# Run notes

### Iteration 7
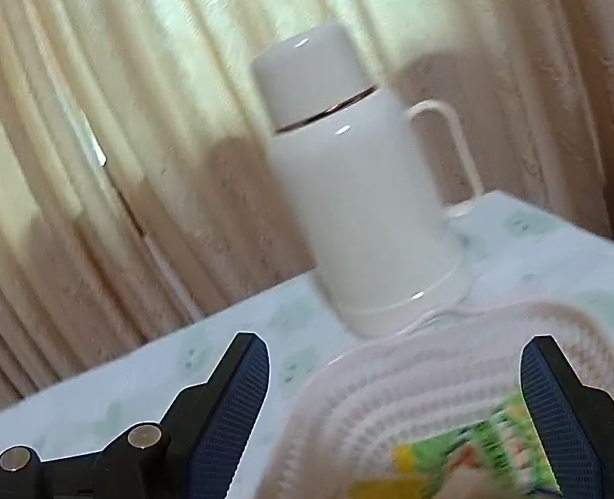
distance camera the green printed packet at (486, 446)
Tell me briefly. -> Depth: 21.3 cm.
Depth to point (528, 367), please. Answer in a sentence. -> Its depth is about 10.4 cm.
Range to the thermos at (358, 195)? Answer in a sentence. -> I'd say 34.6 cm.
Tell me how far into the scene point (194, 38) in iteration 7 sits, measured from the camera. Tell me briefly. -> Somewhere near 85.3 cm.

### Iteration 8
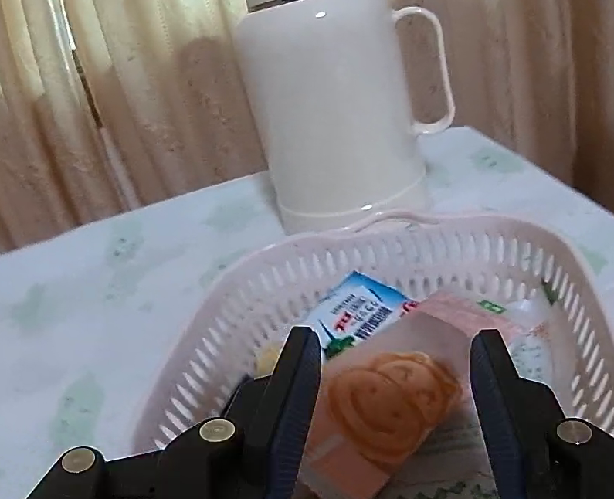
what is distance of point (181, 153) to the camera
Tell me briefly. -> 84.4 cm or so.
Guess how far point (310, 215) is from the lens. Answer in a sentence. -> It's about 35.8 cm away.
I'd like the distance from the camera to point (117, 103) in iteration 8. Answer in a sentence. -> I'd estimate 84.2 cm.
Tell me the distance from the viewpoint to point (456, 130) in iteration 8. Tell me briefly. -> Somewhere near 49.5 cm.
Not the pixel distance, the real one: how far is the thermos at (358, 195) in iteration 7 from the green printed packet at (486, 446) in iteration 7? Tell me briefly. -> Somewhere around 19.9 cm.
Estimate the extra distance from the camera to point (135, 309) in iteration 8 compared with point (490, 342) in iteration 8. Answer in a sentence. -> It's 25.9 cm farther away.
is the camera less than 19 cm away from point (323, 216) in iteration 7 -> no
